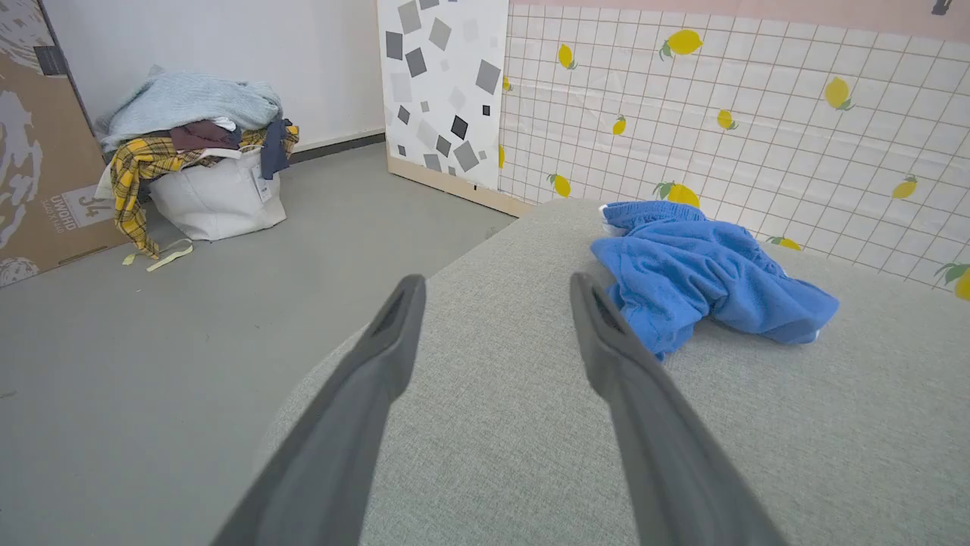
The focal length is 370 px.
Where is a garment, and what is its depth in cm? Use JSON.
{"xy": [179, 97], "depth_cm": 97.7}
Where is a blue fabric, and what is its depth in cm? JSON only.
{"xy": [688, 262], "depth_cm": 26.7}
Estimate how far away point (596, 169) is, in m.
1.040
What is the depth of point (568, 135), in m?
1.046
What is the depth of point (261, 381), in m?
0.731
